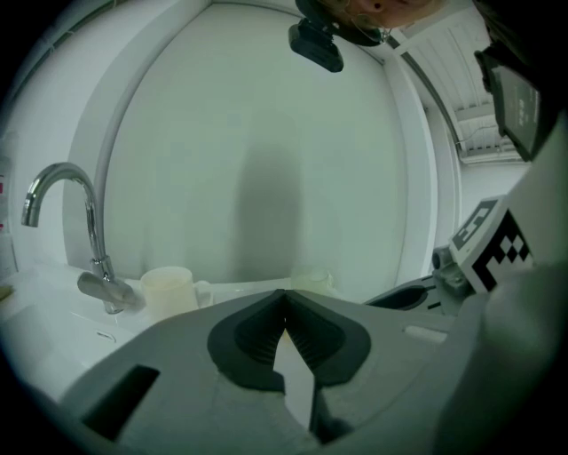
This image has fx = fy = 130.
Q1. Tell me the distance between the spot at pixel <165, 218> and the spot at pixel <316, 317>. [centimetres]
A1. 45.4 centimetres

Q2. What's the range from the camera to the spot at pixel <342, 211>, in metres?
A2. 0.517 metres

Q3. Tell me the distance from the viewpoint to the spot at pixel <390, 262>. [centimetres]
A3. 70.2 centimetres

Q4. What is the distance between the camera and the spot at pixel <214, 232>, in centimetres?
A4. 37.2 centimetres

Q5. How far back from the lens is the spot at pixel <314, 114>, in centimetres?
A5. 43.3 centimetres

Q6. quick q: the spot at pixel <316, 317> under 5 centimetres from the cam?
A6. no

